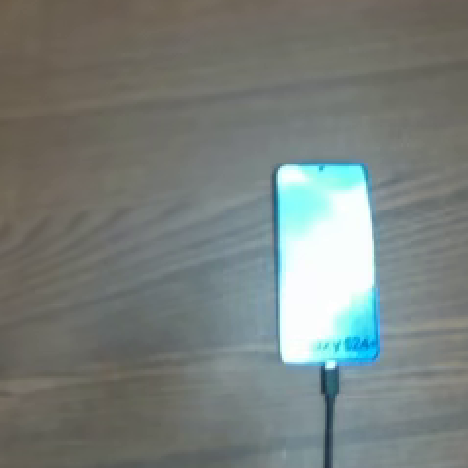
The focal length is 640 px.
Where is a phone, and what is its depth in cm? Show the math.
Location: (326, 243)
Endpoints: (324, 163), (329, 360)
Size in pixels = √((329 - 324)² + (360 - 163)²) = 197 px
Actual size ≈ 15.7 cm
Depth = focal length × actual size / size in pixels = 640 × 15.7 / 197 = 51.0 cm
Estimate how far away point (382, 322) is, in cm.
49.8
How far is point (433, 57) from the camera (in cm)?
55.3
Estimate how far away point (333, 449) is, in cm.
47.6
